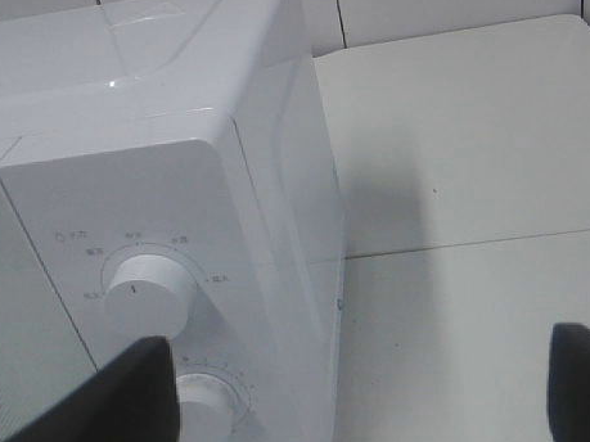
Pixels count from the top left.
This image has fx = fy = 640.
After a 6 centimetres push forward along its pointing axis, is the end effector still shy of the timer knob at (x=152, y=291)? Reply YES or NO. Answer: YES
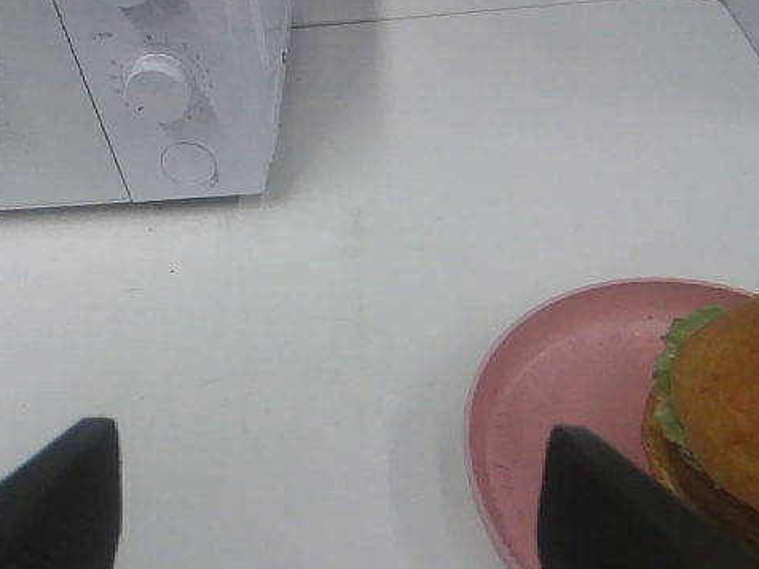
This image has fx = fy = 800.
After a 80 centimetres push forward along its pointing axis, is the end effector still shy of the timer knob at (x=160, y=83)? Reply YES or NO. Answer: NO
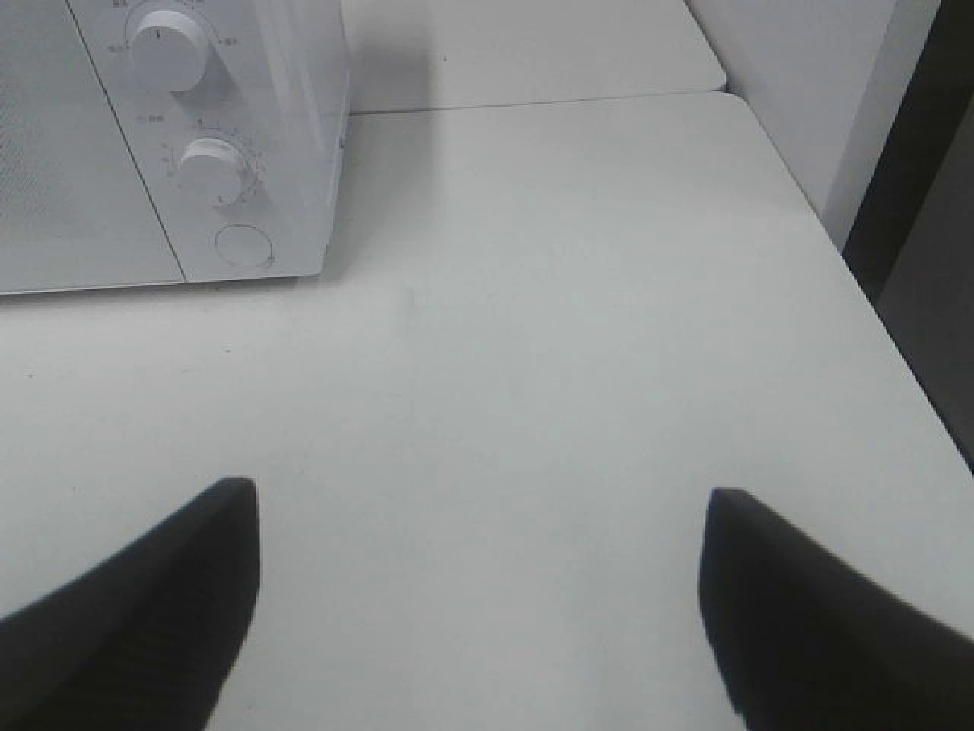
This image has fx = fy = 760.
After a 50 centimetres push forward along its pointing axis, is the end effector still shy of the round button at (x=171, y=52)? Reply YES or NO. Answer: NO
